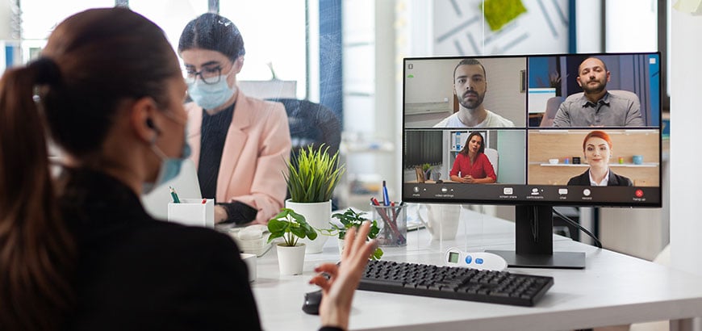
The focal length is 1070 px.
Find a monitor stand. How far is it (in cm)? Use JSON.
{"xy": [537, 241], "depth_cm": 233.5}
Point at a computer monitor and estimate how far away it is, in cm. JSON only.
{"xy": [535, 137], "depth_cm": 229.0}
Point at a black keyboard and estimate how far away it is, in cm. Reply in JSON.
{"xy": [455, 282], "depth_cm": 197.7}
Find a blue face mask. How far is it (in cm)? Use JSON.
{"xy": [167, 167], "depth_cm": 159.6}
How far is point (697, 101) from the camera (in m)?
2.426
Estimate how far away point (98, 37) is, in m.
1.502
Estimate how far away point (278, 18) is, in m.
2.767
